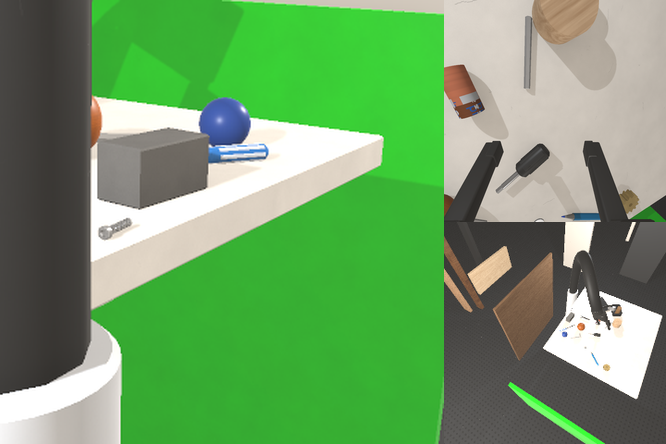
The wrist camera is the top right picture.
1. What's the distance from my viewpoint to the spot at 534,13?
about 144 mm
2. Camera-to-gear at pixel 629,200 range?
about 277 mm
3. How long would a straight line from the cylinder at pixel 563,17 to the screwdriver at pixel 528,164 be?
about 171 mm
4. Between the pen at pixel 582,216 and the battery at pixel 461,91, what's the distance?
about 290 mm
